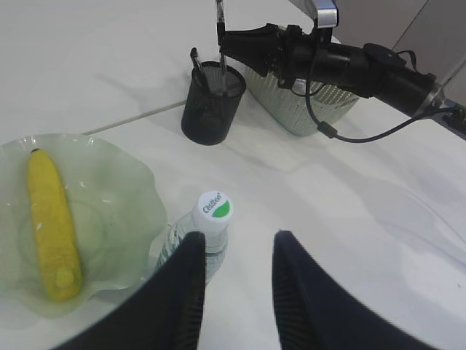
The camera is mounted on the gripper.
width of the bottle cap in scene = 1.3 inches
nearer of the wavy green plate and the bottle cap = the bottle cap
